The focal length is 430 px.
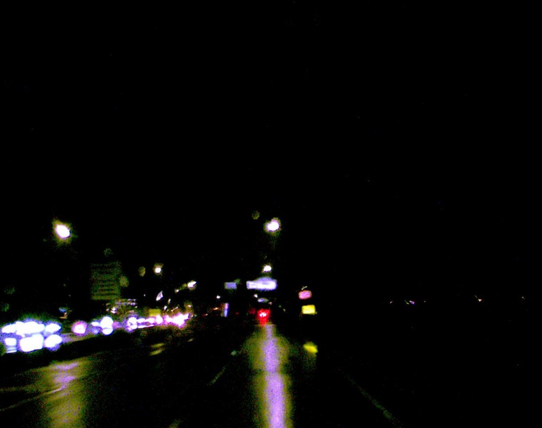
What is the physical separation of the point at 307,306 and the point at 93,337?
55.1ft

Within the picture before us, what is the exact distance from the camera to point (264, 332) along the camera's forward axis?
7163cm

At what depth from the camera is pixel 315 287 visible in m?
34.0

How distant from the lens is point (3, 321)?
154ft

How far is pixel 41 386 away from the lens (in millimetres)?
8491

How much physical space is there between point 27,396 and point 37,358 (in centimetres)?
586

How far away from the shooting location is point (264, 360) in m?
70.3

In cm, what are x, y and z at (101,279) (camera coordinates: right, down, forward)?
(-873, 331, 2204)

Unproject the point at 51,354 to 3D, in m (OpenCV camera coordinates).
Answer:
(-7.32, 4.53, 13.79)

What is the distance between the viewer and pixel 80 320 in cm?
2135

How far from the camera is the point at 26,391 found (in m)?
8.05

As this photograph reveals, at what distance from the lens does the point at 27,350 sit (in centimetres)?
1479

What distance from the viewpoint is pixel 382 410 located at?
6.08 metres

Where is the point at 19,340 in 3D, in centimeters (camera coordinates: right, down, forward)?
(-2000, 975, 3317)

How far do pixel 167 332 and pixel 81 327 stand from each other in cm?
1171
